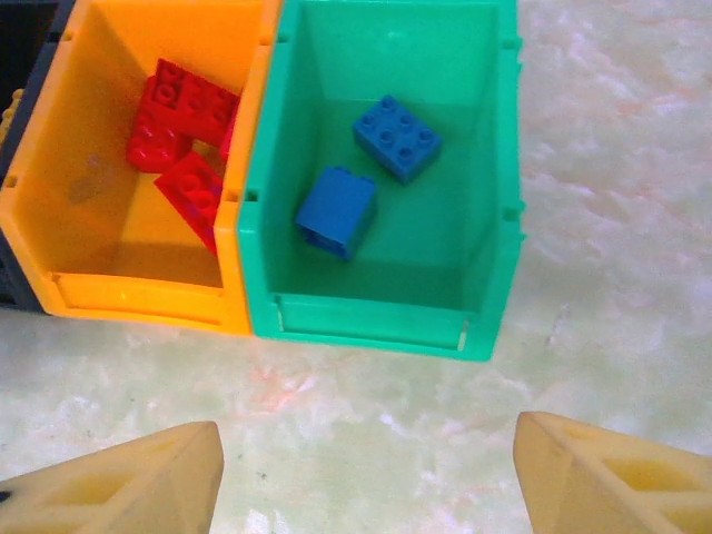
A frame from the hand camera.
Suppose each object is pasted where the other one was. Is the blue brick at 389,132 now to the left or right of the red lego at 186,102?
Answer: left
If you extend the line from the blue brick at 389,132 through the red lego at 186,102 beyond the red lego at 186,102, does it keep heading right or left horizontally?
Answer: left
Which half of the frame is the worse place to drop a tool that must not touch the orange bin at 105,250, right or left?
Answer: left
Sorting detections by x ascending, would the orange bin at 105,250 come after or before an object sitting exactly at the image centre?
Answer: before
